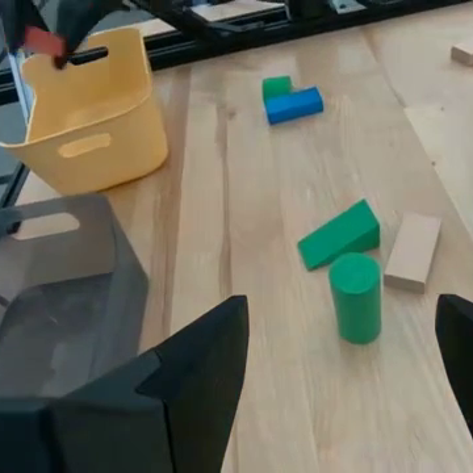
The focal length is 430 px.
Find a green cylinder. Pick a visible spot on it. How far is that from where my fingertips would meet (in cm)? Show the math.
Where the fingertips would meet: at (340, 310), depth ~ 10.9 cm
Green cylinder: at (355, 270), depth ~ 24.6 cm
Ahead = object depth - fingertip depth = 24.6 - 10.9 = 13.7 cm
Right of the fingertips ~ 2.2 cm
Down from the fingertips ~ 0.0 cm
Total distance = sqrt(ahead**2 + right**2 + down**2) = sqrt(13.7**2 + 2.2**2 + 0.0**2) = 13.9 cm
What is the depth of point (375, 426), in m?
0.245
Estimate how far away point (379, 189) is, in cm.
36.6
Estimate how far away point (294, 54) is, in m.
0.545
